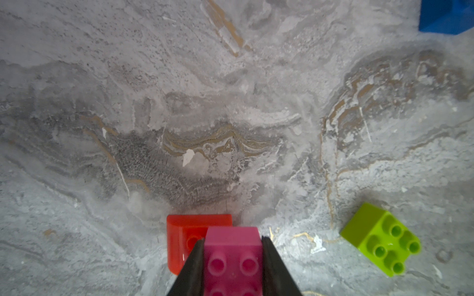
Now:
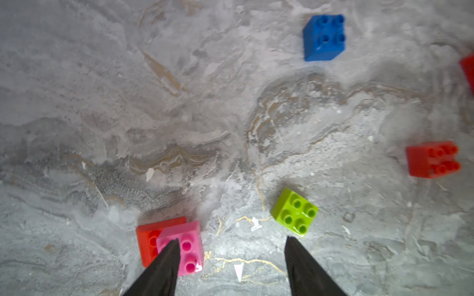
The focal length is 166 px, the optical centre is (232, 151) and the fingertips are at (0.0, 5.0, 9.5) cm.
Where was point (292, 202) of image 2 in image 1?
[387, 226]
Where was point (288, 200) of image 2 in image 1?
[379, 223]
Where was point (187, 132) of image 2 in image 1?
[245, 108]
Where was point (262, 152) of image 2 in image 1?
[341, 149]
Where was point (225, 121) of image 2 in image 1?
[297, 100]
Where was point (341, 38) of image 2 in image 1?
out of view
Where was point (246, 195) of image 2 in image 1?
[311, 205]
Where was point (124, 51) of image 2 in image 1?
out of view
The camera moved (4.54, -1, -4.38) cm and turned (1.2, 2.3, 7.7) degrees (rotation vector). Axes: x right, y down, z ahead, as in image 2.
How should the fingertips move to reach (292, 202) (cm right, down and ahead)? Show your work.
Match in image 1: (387, 226)
Lens distortion: small
Corrected for the turn = (387, 226) rotated by (-1.2, -2.3, -7.7) degrees = (385, 207)
Parallax in x = 385 - 292 = 93 px
Pixels from centre = 385 - 232 = 153 px
Depth = (focal length * move right - pixels from centre * move ahead) / parallax = (166 * 4.54 - 153 * (-4.38)) / 93 = (753.64 - (-670.14)) / 93 = 1423.78 / 93 = 15.3 cm
Right of the camera: about 5.5 cm
Down from the camera: about 4.4 cm
Offset = (right, down, depth) - fingertips = (5.5, 4.4, 15.3) - (0.0, 5.0, 9.5) = (5.5, -0.6, 5.8) cm
Between the fingers? no
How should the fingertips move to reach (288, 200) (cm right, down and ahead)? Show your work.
Match in image 1: (379, 223)
Lens distortion: small
Corrected for the turn = (379, 223) rotated by (-1.2, -2.3, -7.7) degrees = (377, 205)
Parallax in x = 377 - 288 = 89 px
Pixels from centre = 377 - 232 = 145 px
Depth = (focal length * move right - pixels from centre * move ahead) / parallax = (166 * 4.54 - 145 * (-4.38)) / 89 = (753.64 - (-635.1)) / 89 = 1388.74 / 89 = 15.6 cm
Right of the camera: about 5.2 cm
Down from the camera: about 4.3 cm
Offset = (right, down, depth) - fingertips = (5.2, 4.3, 15.6) - (0.0, 5.0, 9.5) = (5.2, -0.7, 6.1) cm
Between the fingers? no
